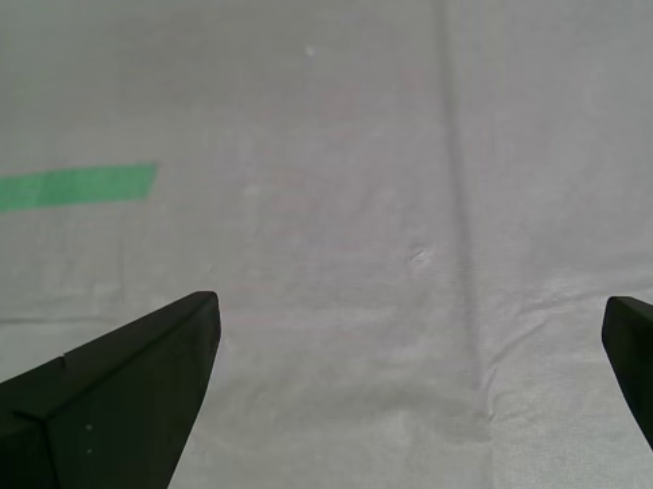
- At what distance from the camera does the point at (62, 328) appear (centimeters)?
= 29.6
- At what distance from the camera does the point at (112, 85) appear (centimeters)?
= 28.9
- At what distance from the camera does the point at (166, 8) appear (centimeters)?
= 28.5
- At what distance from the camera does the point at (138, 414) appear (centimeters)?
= 7.9
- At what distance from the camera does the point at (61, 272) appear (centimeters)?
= 29.5
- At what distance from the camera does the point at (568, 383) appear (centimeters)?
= 27.0
